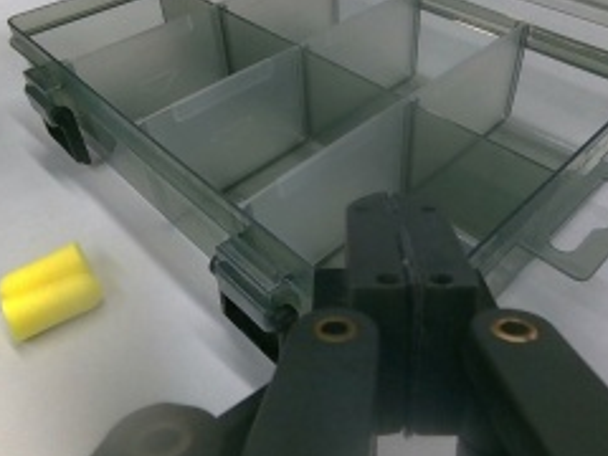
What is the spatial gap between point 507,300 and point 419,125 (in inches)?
2.23

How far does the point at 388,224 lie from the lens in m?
0.094

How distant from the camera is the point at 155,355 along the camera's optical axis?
15.3cm

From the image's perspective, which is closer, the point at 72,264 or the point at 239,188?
the point at 72,264

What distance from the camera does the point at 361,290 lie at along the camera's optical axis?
0.077 m

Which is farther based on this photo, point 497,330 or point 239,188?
point 239,188

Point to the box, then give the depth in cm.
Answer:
(551, 176), 12.4 cm

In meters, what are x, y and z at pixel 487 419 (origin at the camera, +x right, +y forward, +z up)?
(0.022, 0.066, -0.023)

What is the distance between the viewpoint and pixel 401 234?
9.1 centimetres

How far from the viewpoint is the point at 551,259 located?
160 millimetres

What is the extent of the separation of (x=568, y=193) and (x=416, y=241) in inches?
3.25

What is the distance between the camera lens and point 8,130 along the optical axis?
233 mm

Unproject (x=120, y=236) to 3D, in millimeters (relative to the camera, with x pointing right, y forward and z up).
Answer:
(-60, 185, -3)

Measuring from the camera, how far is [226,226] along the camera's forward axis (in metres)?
0.136

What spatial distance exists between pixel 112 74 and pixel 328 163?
3.89 inches

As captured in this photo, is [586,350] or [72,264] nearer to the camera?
[586,350]

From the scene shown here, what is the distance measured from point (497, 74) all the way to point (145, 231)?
0.132 m

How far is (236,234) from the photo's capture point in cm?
13.3
